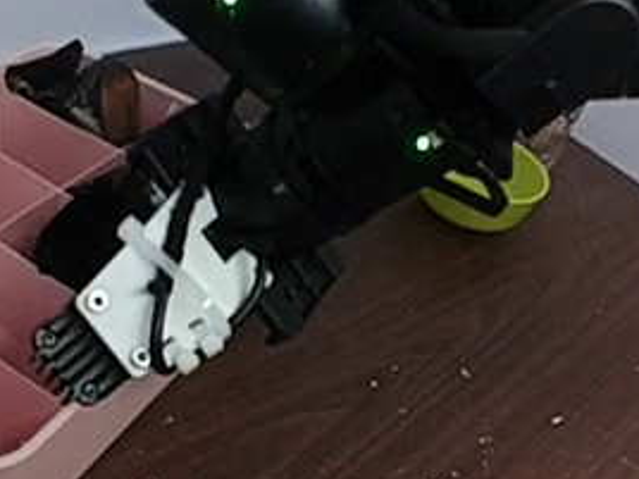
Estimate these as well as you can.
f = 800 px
Question: What depth would a depth sensor at the camera report for the spot at <606, 465> (centimeters)? Use a full sentence.
Answer: In camera coordinates, the spot at <606, 465> has a depth of 47.9 centimeters.

Question: Is the spot at <435, 437> at less than 20 centimeters from the camera?
Answer: No.

Question: Camera-to-spot at <196, 122> range (centimeters)? Use a full sentence.
Answer: From where the picture was taken, the spot at <196, 122> is about 33.6 centimeters away.

Question: Give me the range from the camera to the spot at <237, 239>. I need it in centimeters. Use a full sentence.
Answer: The distance from the camera to the spot at <237, 239> is 31.4 centimeters.

Question: Quick check: how far is the spot at <435, 437> from the spot at <208, 353> (centimeters)? Use a full sentence.
Answer: The spot at <435, 437> and the spot at <208, 353> are 22.2 centimeters apart.

Question: What is the depth value of the spot at <289, 411> (centimeters)? Use a full sentence.
Answer: The depth of the spot at <289, 411> is 46.2 centimeters.

Question: Need depth of the spot at <392, 442> from the camera. I need it in centimeters. Use a full sentence.
Answer: Along the camera's viewing axis, the spot at <392, 442> is 46.0 centimeters out.

Question: how far away is the spot at <208, 353> from the camera in this shot
I need it in centimeters. Use a full sentence.
Answer: The image puts the spot at <208, 353> at a depth of 29.3 centimeters.

